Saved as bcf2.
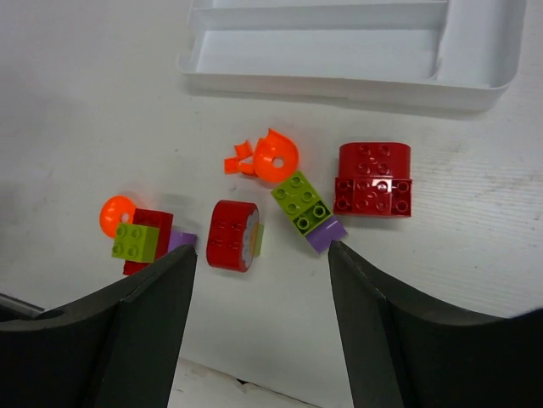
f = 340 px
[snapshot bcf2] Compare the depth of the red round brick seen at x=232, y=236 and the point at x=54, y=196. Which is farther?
Given the red round brick seen at x=232, y=236 and the point at x=54, y=196, the farther one from the lens is the point at x=54, y=196.

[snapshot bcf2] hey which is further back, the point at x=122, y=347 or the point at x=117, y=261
Of the point at x=122, y=347 and the point at x=117, y=261, the one farther from the camera is the point at x=117, y=261.

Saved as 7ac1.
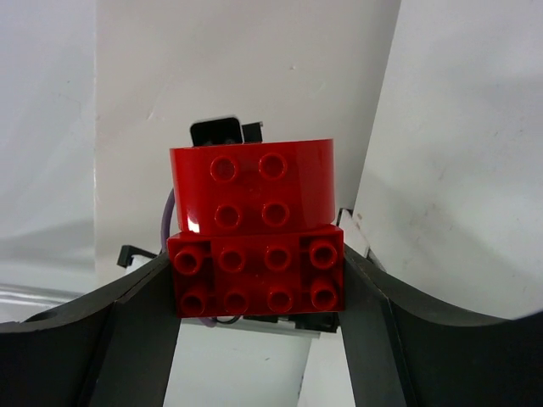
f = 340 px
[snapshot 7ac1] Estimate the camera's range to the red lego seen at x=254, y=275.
In camera coordinates, the red lego seen at x=254, y=275 has a depth of 4.7 in.

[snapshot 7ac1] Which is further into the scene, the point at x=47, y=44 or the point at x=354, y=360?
Between the point at x=354, y=360 and the point at x=47, y=44, the one that lies farther from the camera is the point at x=47, y=44.

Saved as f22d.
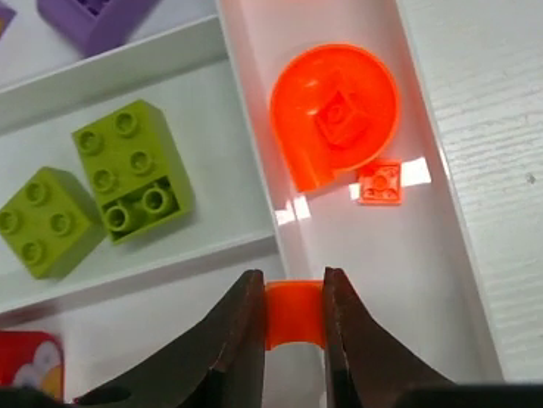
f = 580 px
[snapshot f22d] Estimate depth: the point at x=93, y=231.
Measured from the camera, the point at x=93, y=231 is 9.1 in away.

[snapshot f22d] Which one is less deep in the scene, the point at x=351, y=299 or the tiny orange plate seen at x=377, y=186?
Between the point at x=351, y=299 and the tiny orange plate seen at x=377, y=186, the one more in the foreground is the point at x=351, y=299.

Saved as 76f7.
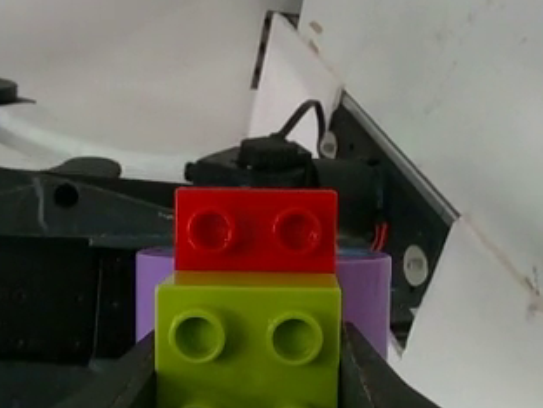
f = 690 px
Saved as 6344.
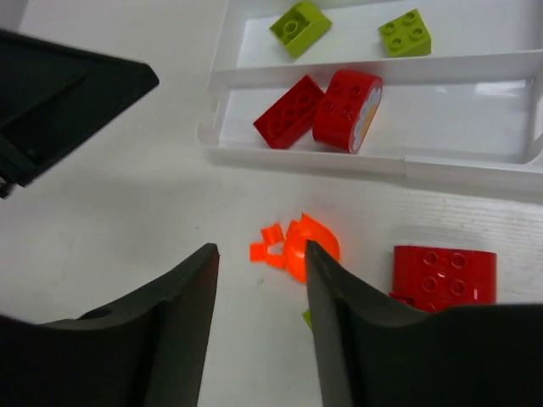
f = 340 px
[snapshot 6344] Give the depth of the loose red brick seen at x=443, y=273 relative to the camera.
The z-distance from the camera to the loose red brick seen at x=443, y=273 is 8.1 in.

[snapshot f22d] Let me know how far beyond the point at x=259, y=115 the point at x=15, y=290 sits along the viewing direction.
Seen from the camera, the point at x=15, y=290 lies further off than the point at x=259, y=115 by about 1.8 in.

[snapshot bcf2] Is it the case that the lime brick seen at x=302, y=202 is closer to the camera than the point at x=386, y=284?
nope

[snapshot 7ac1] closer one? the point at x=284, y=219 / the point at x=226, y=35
Measured from the camera, the closer of the point at x=284, y=219 and the point at x=226, y=35 is the point at x=284, y=219.

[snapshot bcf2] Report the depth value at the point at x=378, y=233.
Seen from the camera, the point at x=378, y=233 lies at a depth of 12.3 in.

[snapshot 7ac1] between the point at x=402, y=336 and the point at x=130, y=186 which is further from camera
Of the point at x=402, y=336 and the point at x=130, y=186, the one with the larger depth is the point at x=130, y=186.

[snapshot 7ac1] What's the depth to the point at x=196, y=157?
From where the picture was taken, the point at x=196, y=157 is about 4.6 in away.

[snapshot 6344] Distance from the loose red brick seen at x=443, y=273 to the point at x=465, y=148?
As the crow flies, the point at x=465, y=148 to the loose red brick seen at x=443, y=273 is 4.0 in.

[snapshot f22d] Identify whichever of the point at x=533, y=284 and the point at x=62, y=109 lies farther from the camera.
Of the two, the point at x=533, y=284 and the point at x=62, y=109, the farther is the point at x=62, y=109.

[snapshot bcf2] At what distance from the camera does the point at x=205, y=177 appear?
In camera coordinates, the point at x=205, y=177 has a depth of 14.5 in.

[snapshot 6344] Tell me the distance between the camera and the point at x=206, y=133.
The picture puts the point at x=206, y=133 at a depth of 12.6 in.

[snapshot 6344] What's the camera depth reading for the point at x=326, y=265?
The scene depth at the point at x=326, y=265 is 4.4 in.

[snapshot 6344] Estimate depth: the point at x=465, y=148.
The scene depth at the point at x=465, y=148 is 9.7 in.

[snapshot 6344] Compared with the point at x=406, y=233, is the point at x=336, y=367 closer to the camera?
yep

